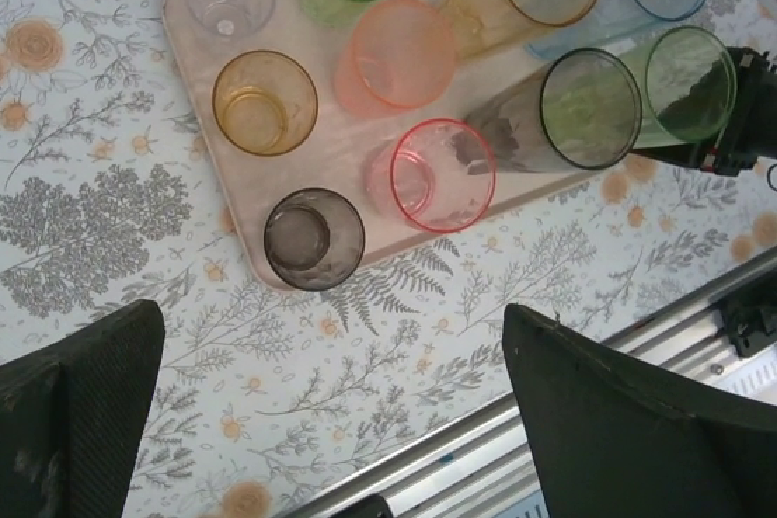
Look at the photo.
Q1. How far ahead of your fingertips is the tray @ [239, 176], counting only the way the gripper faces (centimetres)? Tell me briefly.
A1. 25.2 cm more.

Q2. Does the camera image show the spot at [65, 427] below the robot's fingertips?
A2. Yes.

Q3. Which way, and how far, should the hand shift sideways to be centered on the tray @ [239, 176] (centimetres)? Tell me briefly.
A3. Should be 7.6 cm to the left.

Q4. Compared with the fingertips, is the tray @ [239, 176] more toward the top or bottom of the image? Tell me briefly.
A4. The tray @ [239, 176] is closer to the top edge than the fingertips.

